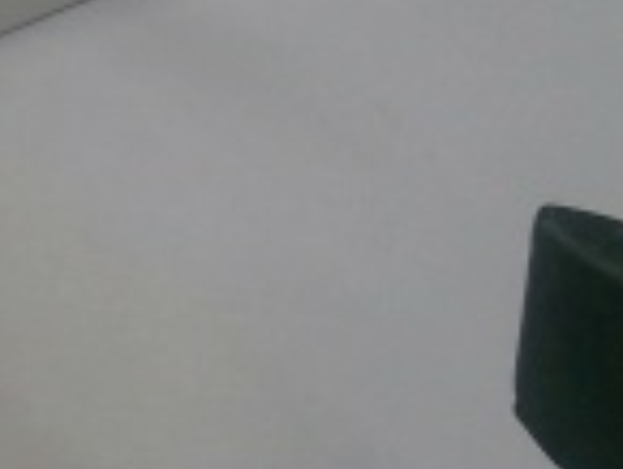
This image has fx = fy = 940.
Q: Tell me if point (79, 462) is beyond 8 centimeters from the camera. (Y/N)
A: Y.
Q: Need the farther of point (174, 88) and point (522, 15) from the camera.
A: Point (522, 15).
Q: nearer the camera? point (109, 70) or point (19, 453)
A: Point (19, 453).
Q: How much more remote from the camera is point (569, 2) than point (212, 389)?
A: Approximately 16.8 centimeters.
